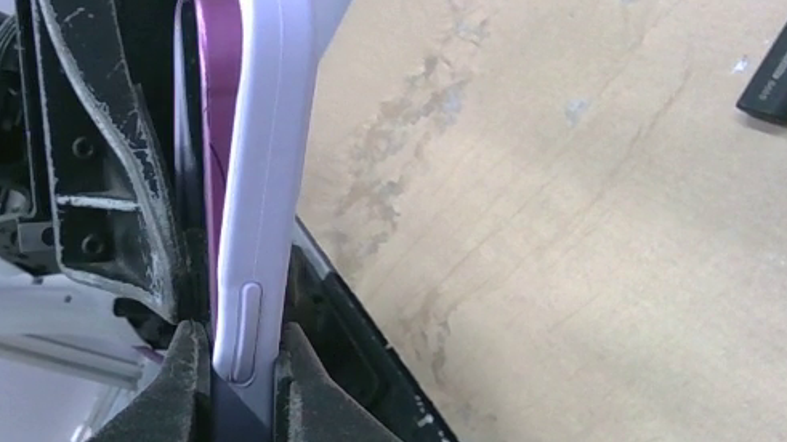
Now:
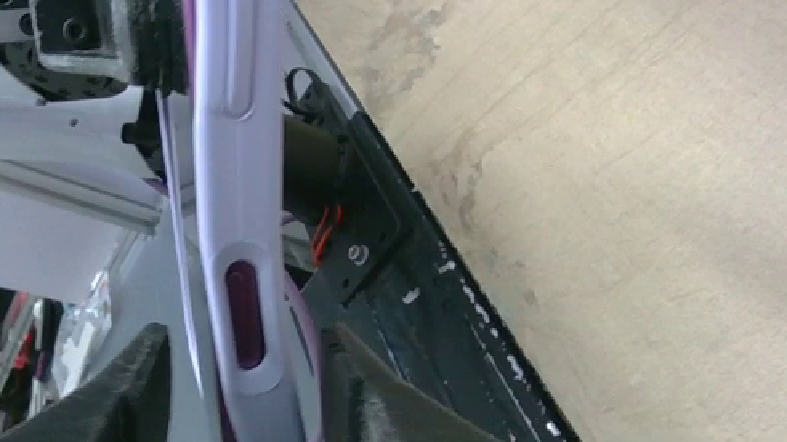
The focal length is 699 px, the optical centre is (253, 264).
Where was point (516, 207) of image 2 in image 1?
[483, 362]
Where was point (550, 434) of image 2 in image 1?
out of view
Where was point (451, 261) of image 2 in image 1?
[429, 415]
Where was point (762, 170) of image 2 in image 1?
[690, 329]
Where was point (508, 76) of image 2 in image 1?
[464, 242]
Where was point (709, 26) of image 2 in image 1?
[628, 203]
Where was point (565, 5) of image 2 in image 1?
[505, 181]
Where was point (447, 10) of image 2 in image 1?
[404, 182]
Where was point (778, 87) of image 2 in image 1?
[692, 257]
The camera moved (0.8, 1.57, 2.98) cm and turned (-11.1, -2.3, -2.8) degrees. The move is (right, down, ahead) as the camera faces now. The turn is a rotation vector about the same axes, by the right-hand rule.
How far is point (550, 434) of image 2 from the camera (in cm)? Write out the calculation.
Same point in image 1: out of view, so can't triangulate
Depth by eye ≈ 30.0 cm
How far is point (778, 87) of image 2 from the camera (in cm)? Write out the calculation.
Same point in image 1: (692, 257)
Lens distortion: too large to triangulate
Depth by eye ≈ 25.6 cm
